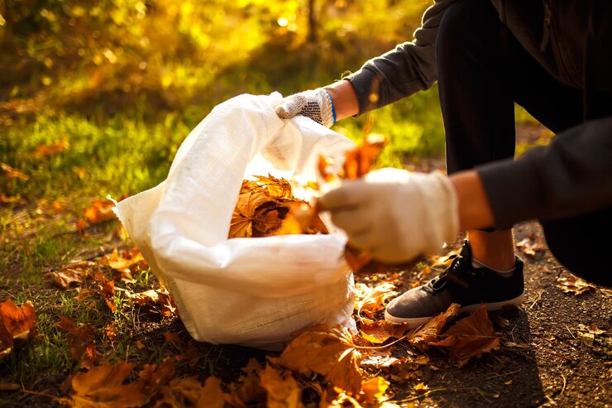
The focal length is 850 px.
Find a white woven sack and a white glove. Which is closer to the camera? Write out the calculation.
White woven sack: pixel (241, 266), depth ≈ 136.0 cm
White glove: pixel (395, 213), depth ≈ 120.3 cm
Depths: 120.3 < 136.0
Closer to the camera: white glove
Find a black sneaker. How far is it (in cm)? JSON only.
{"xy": [457, 292], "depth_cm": 167.6}
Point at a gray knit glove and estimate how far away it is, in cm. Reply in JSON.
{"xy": [308, 107], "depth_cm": 168.0}
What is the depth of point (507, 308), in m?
1.69
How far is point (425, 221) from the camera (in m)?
1.22
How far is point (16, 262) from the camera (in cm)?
191.1
